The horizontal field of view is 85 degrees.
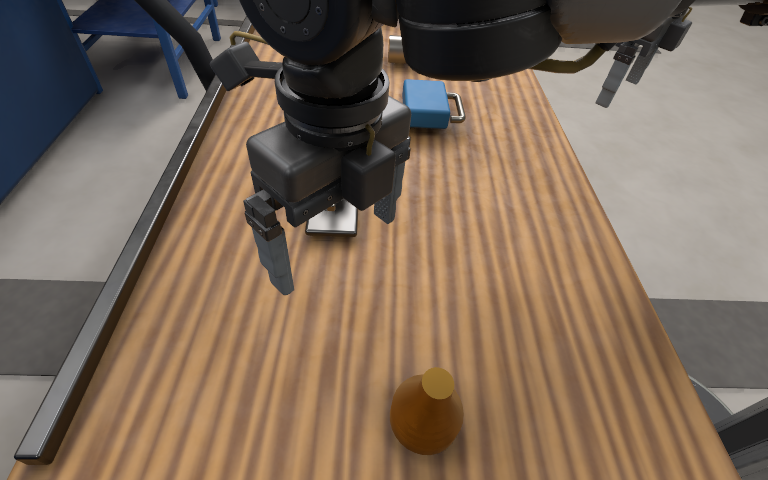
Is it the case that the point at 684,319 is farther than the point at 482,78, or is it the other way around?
the point at 684,319

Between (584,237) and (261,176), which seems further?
(584,237)

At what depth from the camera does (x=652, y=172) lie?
2.345 m

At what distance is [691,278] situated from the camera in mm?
1847

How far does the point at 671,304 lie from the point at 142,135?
268.5cm

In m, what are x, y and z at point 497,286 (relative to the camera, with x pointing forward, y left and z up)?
(0.689, -0.187, -0.077)

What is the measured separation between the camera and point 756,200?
7.352ft

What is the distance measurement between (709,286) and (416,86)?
5.520 ft

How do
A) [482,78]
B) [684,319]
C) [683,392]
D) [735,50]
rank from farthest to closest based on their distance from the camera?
[735,50] > [684,319] > [683,392] > [482,78]

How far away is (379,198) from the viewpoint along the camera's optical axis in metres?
0.290

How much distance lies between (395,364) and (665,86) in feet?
11.306

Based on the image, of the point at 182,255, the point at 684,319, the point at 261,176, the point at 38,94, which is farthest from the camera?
the point at 38,94

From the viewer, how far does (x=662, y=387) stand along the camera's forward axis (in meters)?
0.590

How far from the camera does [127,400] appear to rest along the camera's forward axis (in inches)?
20.89

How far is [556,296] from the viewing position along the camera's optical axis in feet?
2.241

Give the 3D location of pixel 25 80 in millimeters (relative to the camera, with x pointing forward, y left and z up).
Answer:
(1937, 1661, 739)

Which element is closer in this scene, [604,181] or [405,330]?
[405,330]

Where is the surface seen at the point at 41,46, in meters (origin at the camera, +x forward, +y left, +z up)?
(2.025, 1.658, 0.937)

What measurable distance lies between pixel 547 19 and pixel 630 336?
61.5 centimetres

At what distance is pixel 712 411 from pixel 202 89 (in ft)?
9.454

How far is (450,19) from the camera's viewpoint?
165 millimetres

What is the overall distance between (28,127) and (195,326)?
2.056 meters

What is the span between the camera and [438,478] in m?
0.495
